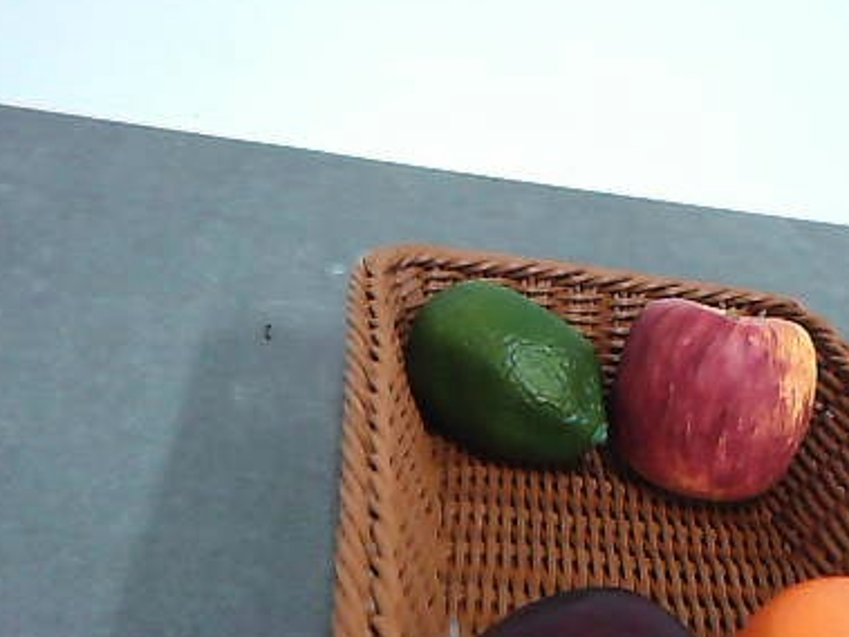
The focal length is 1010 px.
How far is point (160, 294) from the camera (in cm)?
47.7
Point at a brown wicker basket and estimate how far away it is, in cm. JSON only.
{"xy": [458, 534], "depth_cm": 33.7}
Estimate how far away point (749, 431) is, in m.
0.344
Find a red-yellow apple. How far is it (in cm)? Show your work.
Pixel: (711, 384)
Opposite edges: (617, 384), (806, 421)
Size in pixels = sqrt((806 - 617)**2 + (421 - 384)**2) = 193 px
True size ~ 6.6 cm
Depth = focal length * true size / size in pixels = 1010 * 6.6 / 193 = 34.5 cm
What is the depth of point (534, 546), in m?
0.340
